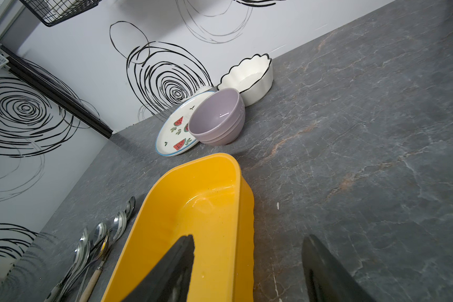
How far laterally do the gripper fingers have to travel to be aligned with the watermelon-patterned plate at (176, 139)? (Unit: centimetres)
18.7 cm to the left.

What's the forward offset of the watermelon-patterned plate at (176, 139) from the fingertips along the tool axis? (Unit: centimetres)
Approx. 34.8 cm.

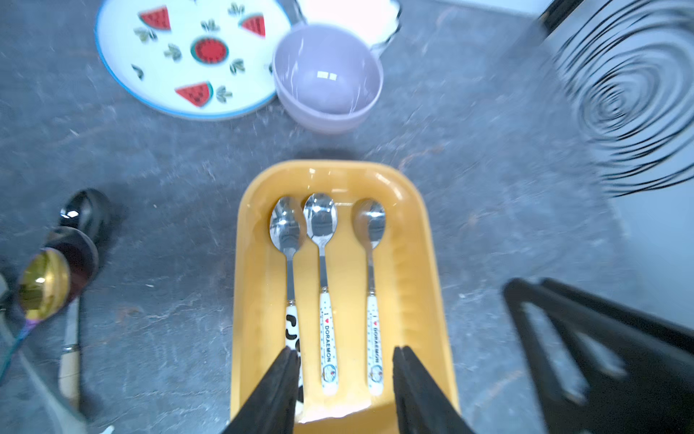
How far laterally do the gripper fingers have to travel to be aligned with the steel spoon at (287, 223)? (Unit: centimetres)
5.6 cm to the left.

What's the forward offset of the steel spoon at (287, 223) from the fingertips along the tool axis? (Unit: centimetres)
Approx. 15.1 cm.

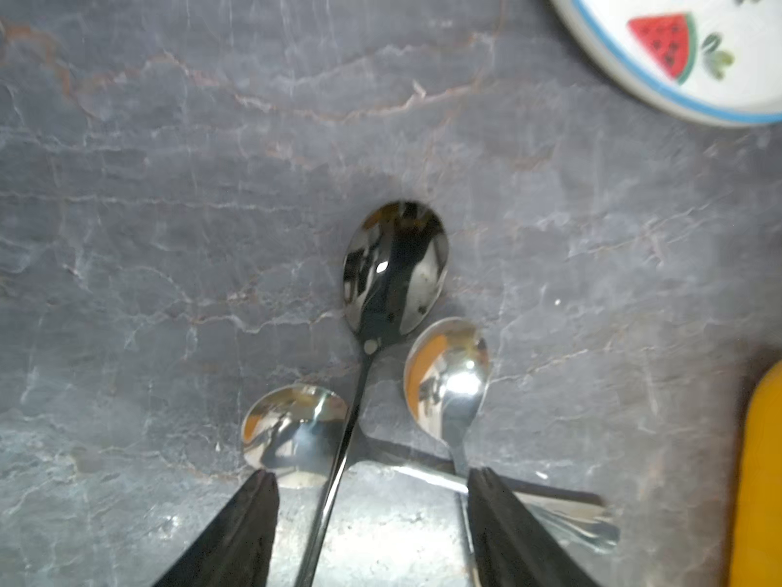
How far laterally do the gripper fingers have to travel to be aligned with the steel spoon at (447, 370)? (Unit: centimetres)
2.8 cm to the right.

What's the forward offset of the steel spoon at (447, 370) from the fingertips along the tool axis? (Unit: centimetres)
Approx. 3.4 cm.

